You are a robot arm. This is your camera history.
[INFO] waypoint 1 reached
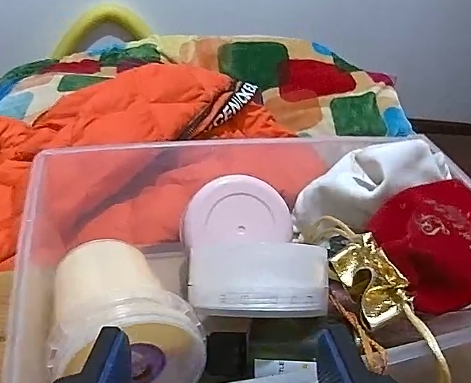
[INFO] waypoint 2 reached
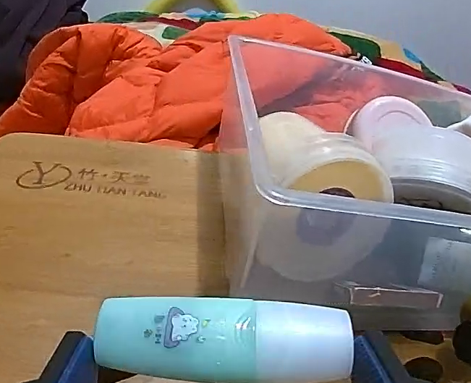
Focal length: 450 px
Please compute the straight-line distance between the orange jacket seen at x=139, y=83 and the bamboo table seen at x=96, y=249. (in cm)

22.9 cm

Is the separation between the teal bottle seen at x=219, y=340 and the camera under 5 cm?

nope

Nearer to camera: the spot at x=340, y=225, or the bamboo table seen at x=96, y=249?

the spot at x=340, y=225

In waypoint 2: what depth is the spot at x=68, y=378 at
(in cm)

8.7 cm

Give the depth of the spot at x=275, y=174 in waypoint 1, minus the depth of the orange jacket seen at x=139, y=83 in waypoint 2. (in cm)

-11.6 cm

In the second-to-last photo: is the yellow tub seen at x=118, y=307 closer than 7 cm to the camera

nope

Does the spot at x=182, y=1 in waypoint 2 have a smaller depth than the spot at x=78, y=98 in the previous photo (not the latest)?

nope

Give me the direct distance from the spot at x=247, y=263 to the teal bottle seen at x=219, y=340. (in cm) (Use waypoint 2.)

5.9 cm

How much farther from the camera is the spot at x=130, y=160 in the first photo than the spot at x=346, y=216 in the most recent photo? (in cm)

10.3 cm

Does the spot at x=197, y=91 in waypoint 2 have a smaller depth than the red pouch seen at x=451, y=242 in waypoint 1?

nope

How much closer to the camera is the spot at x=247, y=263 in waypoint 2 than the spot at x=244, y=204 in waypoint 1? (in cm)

8.0 cm

